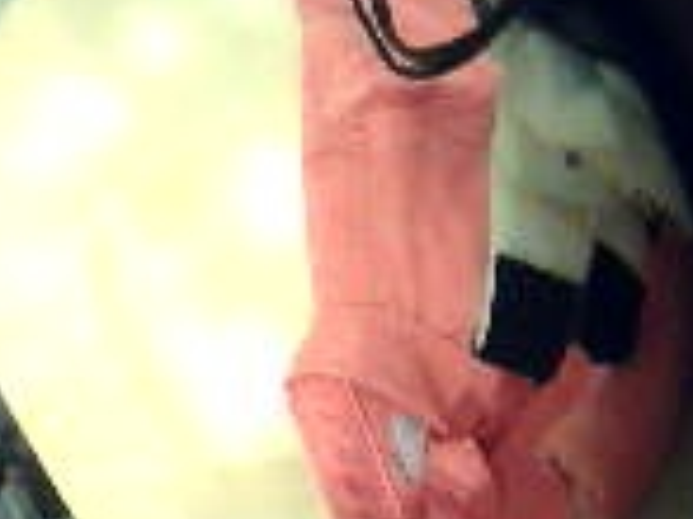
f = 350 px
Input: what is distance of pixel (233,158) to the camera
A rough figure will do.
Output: 21 cm
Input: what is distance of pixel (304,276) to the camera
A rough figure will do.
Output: 22 cm
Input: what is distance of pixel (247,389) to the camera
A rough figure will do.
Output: 22 cm
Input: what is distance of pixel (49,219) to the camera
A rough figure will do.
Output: 20 cm
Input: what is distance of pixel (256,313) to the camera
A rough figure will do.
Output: 22 cm
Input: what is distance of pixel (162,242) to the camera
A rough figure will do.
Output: 21 cm
